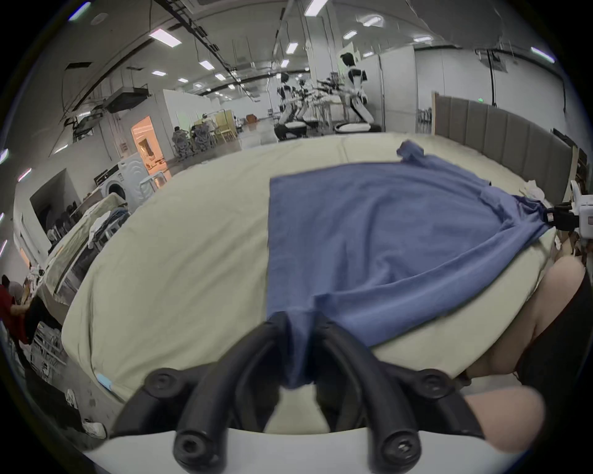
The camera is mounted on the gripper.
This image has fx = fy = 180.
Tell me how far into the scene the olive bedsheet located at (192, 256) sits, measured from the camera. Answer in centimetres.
About 27.0 cm from the camera.

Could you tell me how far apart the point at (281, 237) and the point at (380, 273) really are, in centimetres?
Close to 15.0 cm.

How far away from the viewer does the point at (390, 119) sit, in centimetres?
It's about 261.7 cm away.

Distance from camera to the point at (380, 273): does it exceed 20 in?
no

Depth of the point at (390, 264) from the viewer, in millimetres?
Close to 185 mm.

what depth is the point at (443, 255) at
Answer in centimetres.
Its depth is about 15.7 cm.

